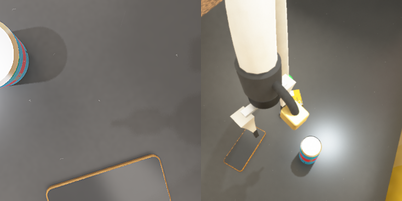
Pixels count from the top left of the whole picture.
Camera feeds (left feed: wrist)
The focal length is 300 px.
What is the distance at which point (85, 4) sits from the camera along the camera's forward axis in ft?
1.28

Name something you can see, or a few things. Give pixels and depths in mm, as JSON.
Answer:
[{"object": "phone", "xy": [108, 197], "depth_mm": 407}]

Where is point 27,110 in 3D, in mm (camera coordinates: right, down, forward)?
(-95, 13, 389)

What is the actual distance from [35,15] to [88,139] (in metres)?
0.17

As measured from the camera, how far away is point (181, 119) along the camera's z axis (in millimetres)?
422

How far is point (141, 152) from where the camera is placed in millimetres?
417

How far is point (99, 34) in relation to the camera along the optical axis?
0.40m

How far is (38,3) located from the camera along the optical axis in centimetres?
38.0

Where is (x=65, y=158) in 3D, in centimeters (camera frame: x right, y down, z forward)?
(-4.6, 7.7, 40.2)

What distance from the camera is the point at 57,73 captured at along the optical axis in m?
0.39

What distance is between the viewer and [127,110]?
410 millimetres

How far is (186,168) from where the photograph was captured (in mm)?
429
